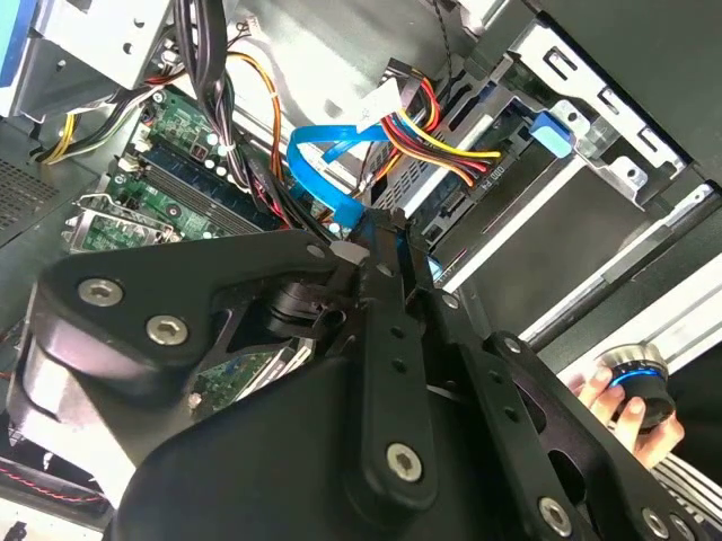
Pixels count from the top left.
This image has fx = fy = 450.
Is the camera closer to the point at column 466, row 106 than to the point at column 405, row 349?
no
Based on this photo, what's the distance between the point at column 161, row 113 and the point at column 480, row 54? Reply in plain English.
Just about 24 centimeters.
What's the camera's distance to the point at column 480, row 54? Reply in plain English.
Approximately 15 centimeters.
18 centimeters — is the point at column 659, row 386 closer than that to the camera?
no
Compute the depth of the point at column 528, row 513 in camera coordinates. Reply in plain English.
It's roughly 6 centimeters from the lens.
